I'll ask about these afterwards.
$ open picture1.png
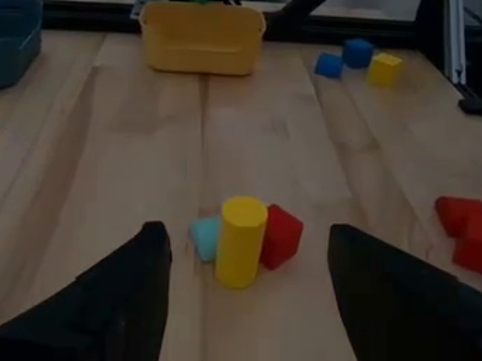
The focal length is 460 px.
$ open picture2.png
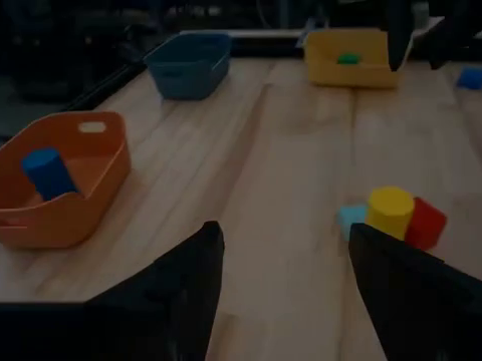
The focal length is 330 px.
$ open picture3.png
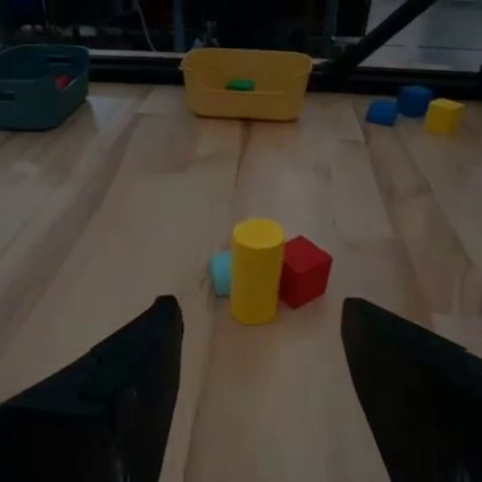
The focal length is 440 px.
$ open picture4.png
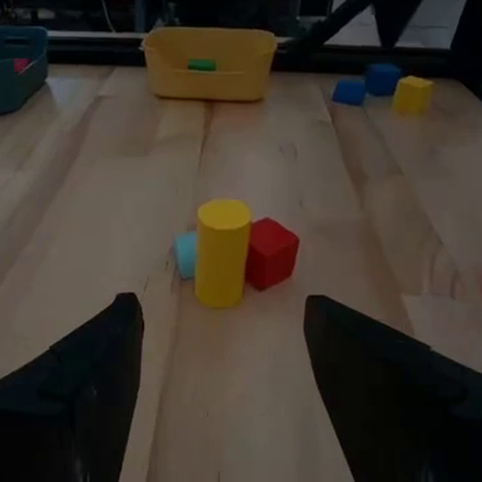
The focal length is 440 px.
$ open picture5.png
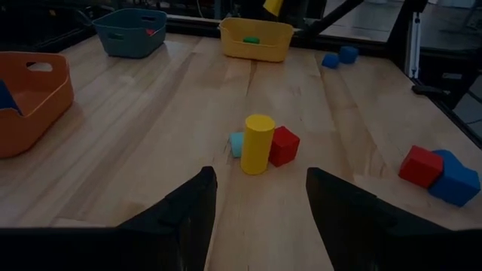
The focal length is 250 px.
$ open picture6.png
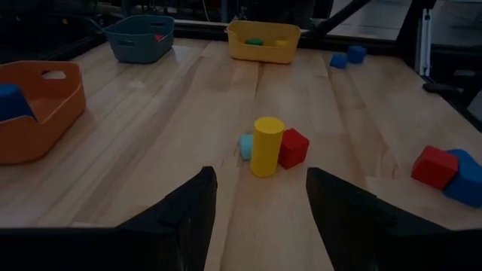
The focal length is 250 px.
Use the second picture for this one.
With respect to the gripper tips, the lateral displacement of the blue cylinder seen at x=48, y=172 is 20 cm left.
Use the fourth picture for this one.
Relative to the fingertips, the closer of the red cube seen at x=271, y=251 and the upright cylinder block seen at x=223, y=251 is the upright cylinder block.
